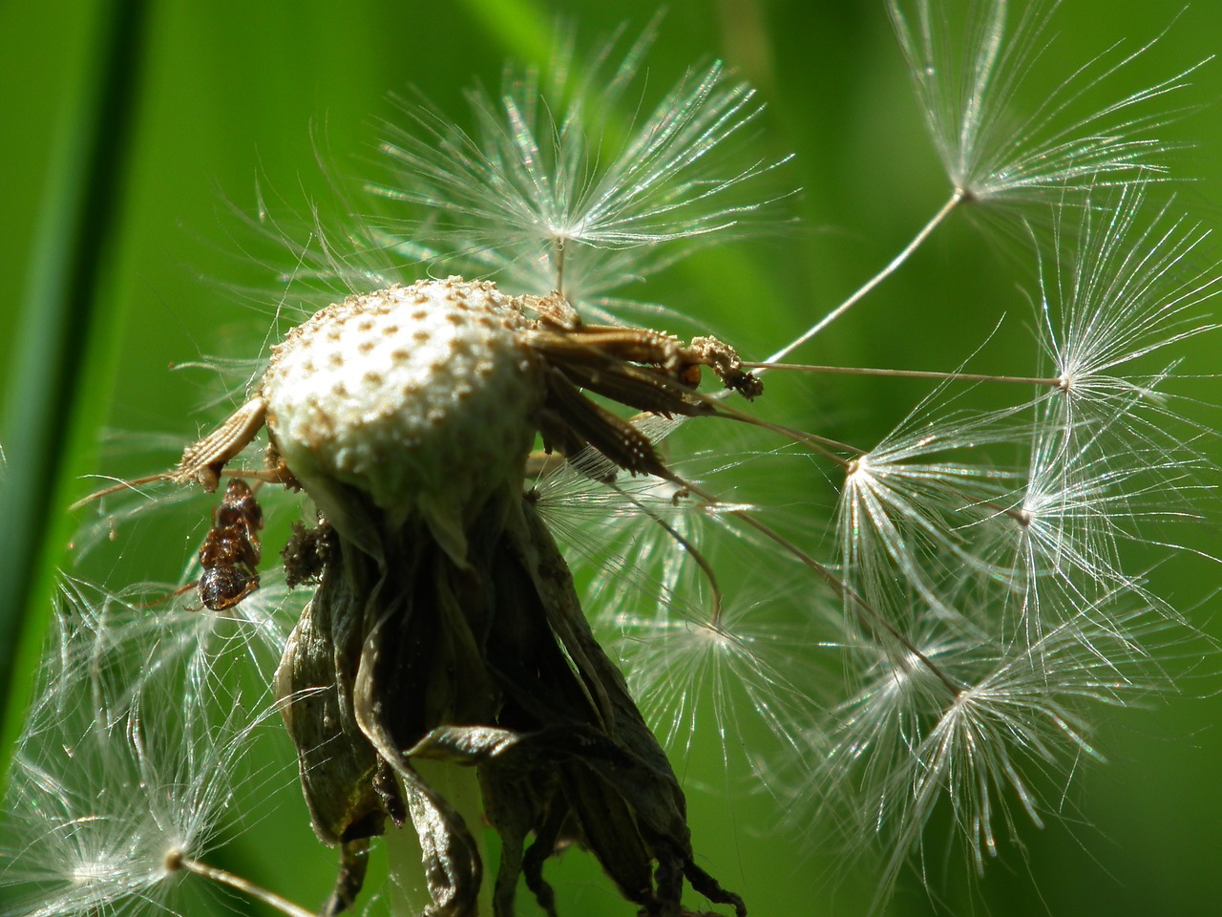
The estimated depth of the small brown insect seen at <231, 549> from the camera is 4 centimeters.
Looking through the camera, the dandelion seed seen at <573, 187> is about 5 centimeters away.
